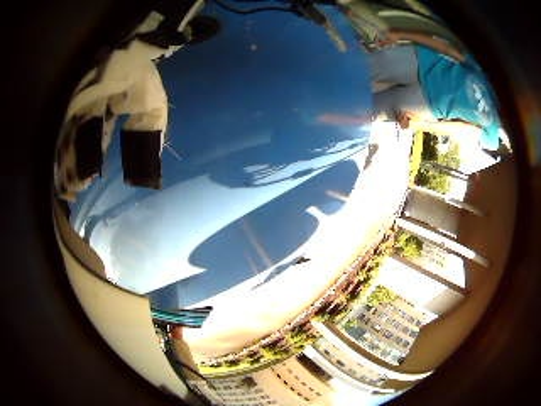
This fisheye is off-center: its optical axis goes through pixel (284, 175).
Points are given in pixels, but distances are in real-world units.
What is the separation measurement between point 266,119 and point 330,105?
0.531 ft

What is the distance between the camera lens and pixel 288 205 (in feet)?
0.81

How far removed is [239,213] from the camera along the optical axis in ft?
0.64

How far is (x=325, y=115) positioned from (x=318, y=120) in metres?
0.03

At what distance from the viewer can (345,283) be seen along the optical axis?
334.6cm

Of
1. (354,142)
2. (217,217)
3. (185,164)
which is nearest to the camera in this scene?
(185,164)

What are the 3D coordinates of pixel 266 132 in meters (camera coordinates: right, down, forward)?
(-0.024, -0.083, 0.181)

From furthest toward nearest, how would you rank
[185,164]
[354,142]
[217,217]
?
[354,142] > [217,217] > [185,164]

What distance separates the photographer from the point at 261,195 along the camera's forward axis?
0.680ft

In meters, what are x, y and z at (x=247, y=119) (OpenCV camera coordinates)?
(-0.048, -0.096, 0.161)

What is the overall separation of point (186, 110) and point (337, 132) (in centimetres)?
29.3

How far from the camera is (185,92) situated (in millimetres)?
105

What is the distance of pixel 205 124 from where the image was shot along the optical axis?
13.3 centimetres

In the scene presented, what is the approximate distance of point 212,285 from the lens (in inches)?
7.79

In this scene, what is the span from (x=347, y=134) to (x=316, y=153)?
0.13 m

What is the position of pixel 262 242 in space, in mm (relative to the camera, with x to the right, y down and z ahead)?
(-37, 107, 238)

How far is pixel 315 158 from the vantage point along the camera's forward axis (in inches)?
9.92

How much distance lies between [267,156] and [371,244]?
5242mm

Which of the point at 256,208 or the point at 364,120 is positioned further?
the point at 364,120

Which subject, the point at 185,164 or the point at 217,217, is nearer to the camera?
the point at 185,164

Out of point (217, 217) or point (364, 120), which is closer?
point (217, 217)

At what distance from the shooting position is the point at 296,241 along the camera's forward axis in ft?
0.97

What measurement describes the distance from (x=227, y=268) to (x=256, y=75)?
33.0 cm
